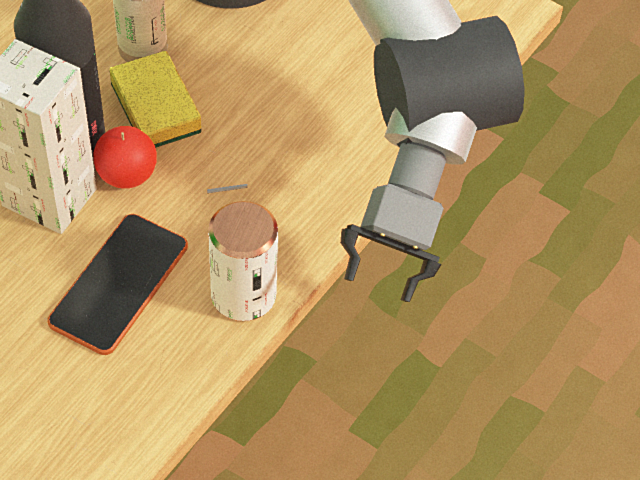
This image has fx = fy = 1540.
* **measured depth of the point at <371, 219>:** 1.44m.
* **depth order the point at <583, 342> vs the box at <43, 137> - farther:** The point at <583, 342>.
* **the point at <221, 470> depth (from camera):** 2.26m.
